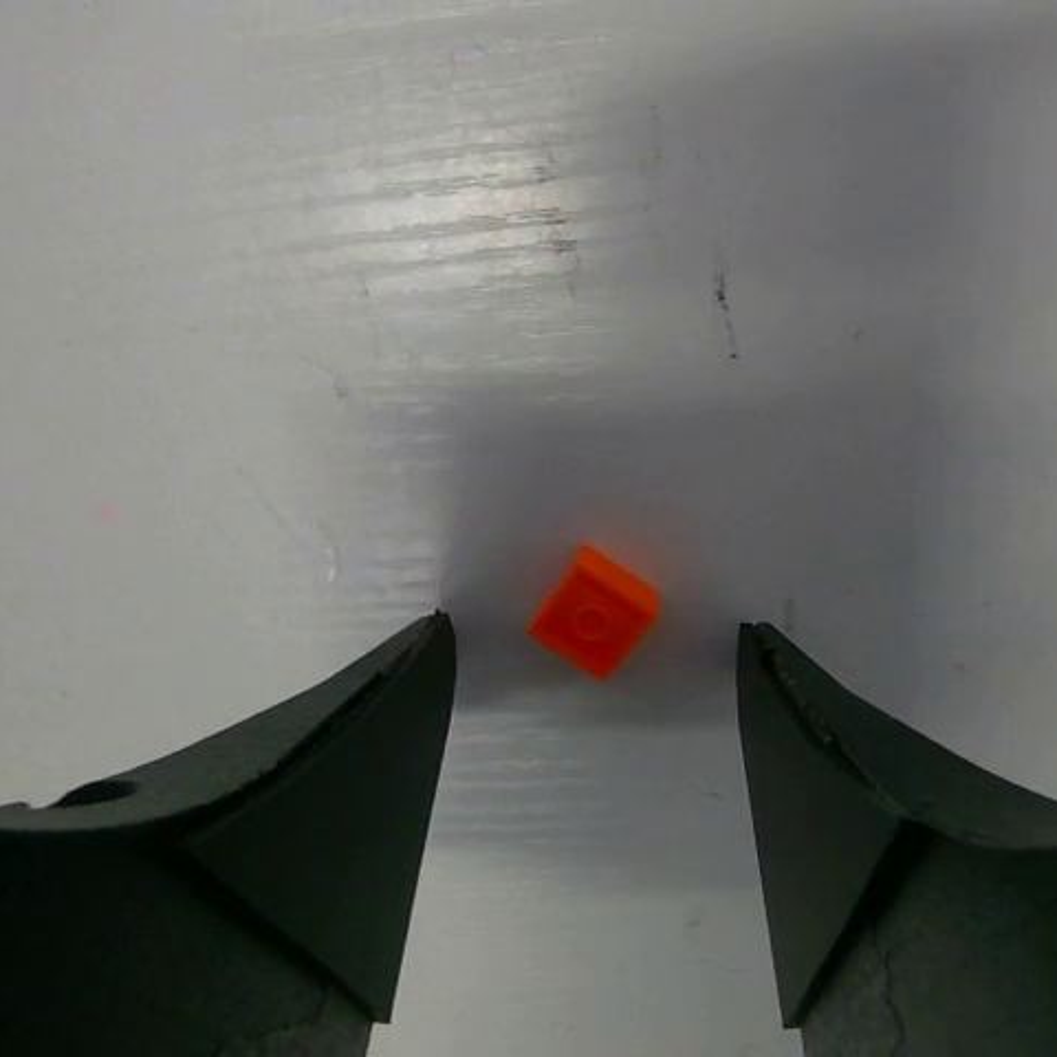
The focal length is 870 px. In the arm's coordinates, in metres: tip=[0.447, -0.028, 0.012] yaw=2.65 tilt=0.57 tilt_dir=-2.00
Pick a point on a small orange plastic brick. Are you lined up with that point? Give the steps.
Small orange plastic brick: at (602, 606)
Going straight down, the gripper lands at: (592, 635)
Gap right in the picture ≈ 0.002 m
Gap up in the picture ≈ 0.005 m
Picture right, in the arm's axes = (cos(yaw), sin(yaw)) = (cos(2.65), sin(2.65)) = (-0.882, 0.472)
Picture up, in the arm's axes = (-sin(yaw), cos(yaw)) = (-0.472, -0.882)
Move = gap right × picture right + gap up × picture up = 0.002 × (-0.882, 0.472) + 0.005 × (-0.472, -0.882) = (-0.004, -0.003) m
New position = tip + move = (0.447, -0.028) + (-0.004, -0.003) = (0.443, -0.031) m
Distance to move = √((-0.004)² + (-0.003)²) = 0.005 m
Lined up (within 0.02 m)? 0.005 < 0.02, so yes
